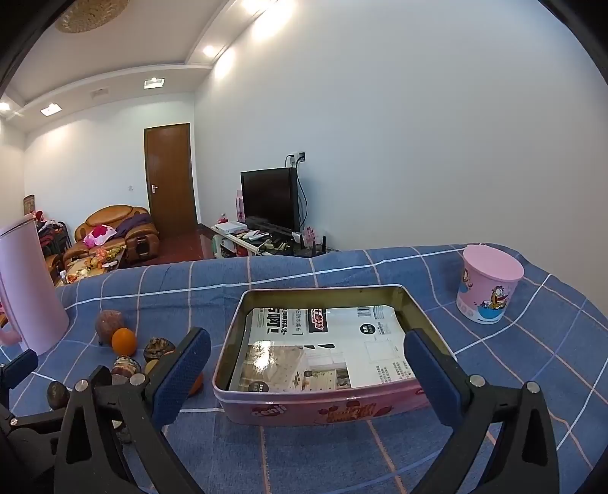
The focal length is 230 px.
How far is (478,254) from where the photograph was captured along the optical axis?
0.275 metres

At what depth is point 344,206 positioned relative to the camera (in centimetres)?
140.8

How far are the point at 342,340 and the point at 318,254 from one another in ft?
3.624

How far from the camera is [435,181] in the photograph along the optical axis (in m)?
0.922

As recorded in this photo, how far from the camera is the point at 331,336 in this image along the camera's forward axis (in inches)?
10.61

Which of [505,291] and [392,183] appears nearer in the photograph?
[505,291]

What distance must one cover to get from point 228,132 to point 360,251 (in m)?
2.769

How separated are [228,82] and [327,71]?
1.814m

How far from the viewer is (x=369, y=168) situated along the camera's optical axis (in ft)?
3.926

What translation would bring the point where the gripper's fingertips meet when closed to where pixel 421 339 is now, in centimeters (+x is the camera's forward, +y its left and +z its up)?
(-4.2, -4.8, 0.3)

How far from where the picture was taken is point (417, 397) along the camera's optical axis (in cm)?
15.5

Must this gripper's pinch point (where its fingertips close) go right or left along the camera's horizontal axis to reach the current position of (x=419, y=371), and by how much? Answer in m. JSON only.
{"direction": "right", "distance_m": 0.047}

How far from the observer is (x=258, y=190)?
1854 mm

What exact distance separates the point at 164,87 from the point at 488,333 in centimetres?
482.2

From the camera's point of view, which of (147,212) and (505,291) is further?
(147,212)

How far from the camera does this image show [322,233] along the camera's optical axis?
63.64 inches

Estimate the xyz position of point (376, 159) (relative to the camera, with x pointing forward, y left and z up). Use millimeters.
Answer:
(1140, -379, 554)

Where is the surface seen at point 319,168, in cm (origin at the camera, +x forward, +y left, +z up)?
(147.9, -8.8, 62.8)

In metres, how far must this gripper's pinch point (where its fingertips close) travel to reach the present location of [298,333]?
0.154

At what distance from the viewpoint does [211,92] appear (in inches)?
104.06

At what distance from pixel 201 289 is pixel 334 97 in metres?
1.438

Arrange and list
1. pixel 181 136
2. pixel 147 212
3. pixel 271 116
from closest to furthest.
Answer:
pixel 271 116 → pixel 147 212 → pixel 181 136

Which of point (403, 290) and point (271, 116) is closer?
point (403, 290)

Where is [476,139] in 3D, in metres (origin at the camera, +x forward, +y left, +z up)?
(0.694, -0.723, 0.520)

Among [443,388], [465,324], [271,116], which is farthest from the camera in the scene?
[271,116]

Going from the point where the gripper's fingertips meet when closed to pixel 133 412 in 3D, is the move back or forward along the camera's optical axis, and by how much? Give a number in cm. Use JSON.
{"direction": "back", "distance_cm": 8.6}

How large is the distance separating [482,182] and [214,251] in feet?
8.524
